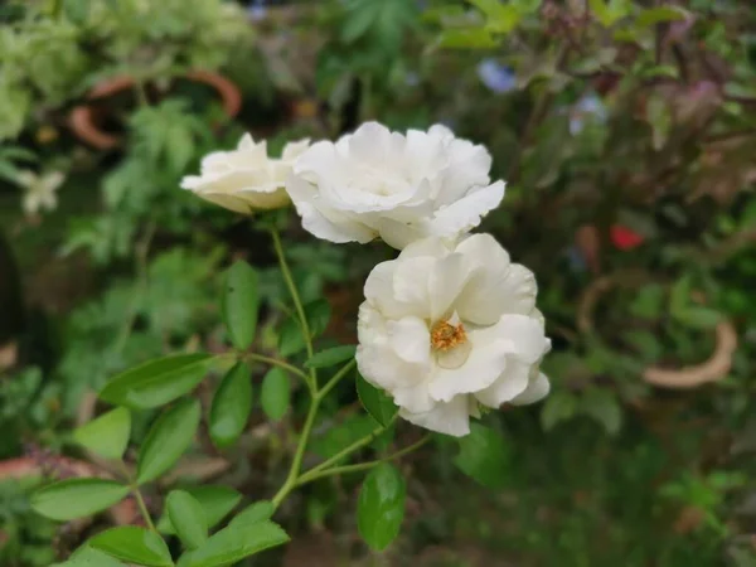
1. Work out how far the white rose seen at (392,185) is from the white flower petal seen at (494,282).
around 4.6 centimetres
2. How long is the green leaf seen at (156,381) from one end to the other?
around 4.1 centimetres
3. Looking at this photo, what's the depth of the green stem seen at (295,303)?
around 36.5 centimetres
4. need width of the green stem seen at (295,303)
around 0.3 centimetres
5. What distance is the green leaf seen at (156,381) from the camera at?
around 35.1 centimetres
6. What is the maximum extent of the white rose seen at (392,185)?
around 7.0 centimetres
